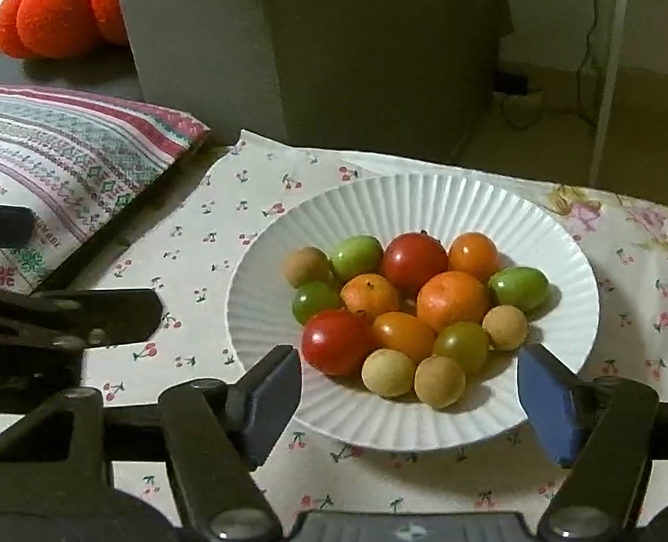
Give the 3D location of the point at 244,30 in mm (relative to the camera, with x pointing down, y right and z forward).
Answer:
(-193, -77, 433)

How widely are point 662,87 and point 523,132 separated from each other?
1.186ft

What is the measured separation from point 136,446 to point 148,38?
0.494 meters

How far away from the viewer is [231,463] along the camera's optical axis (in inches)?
2.94

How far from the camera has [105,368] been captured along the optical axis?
0.356m

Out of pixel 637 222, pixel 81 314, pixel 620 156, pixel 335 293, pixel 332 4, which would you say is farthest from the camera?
pixel 620 156

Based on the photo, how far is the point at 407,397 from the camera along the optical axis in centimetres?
29.3

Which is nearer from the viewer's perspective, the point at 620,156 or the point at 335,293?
the point at 335,293

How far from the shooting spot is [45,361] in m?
0.130

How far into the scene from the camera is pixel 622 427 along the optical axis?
7.5cm

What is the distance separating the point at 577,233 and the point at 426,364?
0.187 meters

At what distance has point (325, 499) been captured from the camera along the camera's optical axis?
0.917ft

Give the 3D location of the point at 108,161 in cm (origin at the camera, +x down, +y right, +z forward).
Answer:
(-8.8, -19.0, 44.8)

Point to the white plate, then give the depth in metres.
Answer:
(413, 193), 0.388 metres

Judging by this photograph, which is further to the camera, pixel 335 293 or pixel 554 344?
pixel 335 293

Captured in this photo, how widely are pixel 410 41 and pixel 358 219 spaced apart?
0.365m

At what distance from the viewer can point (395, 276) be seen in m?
0.340

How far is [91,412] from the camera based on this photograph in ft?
0.275
